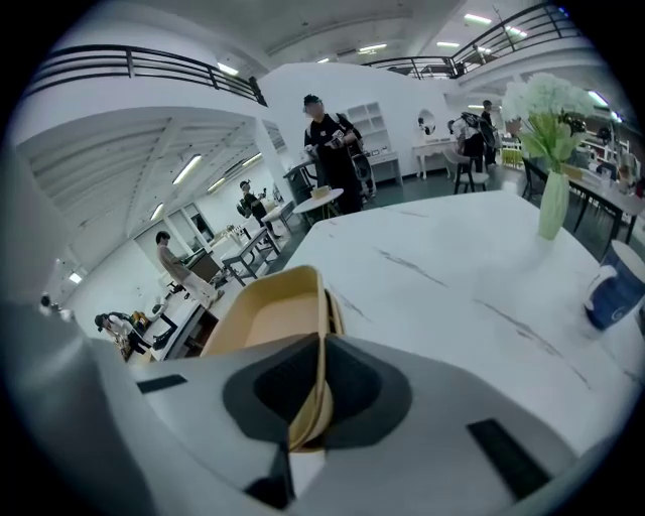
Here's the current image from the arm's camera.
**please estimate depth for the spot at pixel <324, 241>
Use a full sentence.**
Relative to the camera, the spot at pixel <324, 241> sits at a depth of 0.432 m.

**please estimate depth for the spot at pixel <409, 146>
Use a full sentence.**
Relative to the camera, the spot at pixel <409, 146> sits at a depth of 2.612 m.

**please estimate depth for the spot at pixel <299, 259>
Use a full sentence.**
Relative to the camera, the spot at pixel <299, 259> sits at a depth of 0.400 m.

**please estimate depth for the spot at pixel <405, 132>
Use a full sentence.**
Relative to the camera, the spot at pixel <405, 132> sits at a depth of 2.452 m.

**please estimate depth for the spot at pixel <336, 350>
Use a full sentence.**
Relative to the camera, the spot at pixel <336, 350> sits at a depth of 0.089 m.

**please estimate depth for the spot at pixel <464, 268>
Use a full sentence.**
Relative to the camera, the spot at pixel <464, 268> sits at a depth of 0.187 m.

